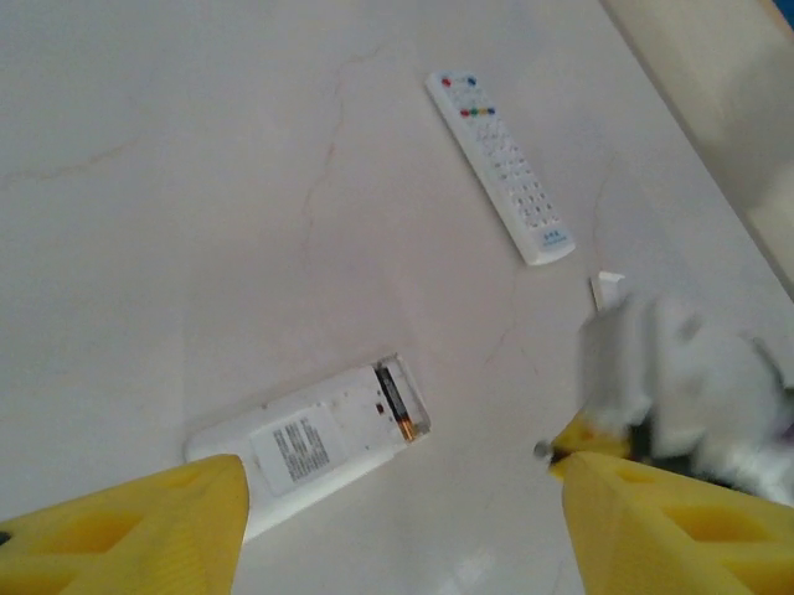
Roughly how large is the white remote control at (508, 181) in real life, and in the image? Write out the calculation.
Actual span ≈ 17.9 cm
Edge pixels: (444, 71), (554, 259)
Span in pixels = √((554 − 444)² + (259 − 71)²) = 218 px
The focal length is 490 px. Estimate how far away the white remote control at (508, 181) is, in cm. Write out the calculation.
Depth = focal length × actual span / span in pixels = 490 × 17.9 / 218 = 40.2 cm
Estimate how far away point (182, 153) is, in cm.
28.1
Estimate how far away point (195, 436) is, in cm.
21.9
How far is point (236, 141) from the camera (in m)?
0.301
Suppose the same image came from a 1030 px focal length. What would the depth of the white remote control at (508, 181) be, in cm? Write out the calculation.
Depth = focal length × actual span / span in pixels = 1030 × 17.9 / 218 = 84.6 cm
